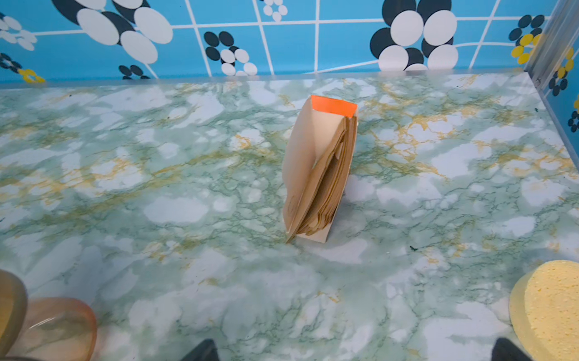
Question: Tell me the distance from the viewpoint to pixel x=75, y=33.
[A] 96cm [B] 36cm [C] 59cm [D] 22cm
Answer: C

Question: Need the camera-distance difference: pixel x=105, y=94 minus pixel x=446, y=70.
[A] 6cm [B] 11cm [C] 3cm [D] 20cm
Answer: B

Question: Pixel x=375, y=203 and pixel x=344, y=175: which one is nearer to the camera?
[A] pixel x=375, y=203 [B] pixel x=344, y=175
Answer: B

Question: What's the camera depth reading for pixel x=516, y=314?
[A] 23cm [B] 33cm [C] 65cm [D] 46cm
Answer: A

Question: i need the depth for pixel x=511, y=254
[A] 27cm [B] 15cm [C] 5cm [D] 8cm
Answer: A

